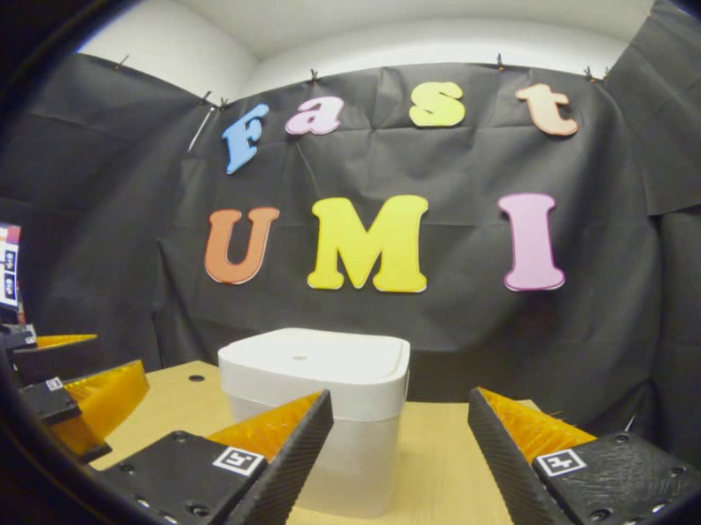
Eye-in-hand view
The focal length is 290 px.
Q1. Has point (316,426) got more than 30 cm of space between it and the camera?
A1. no

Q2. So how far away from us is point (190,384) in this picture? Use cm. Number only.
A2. 71.7

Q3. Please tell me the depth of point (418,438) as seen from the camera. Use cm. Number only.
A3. 50.1

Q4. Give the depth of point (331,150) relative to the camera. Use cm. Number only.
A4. 92.9

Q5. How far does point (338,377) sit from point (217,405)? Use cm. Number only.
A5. 61.1

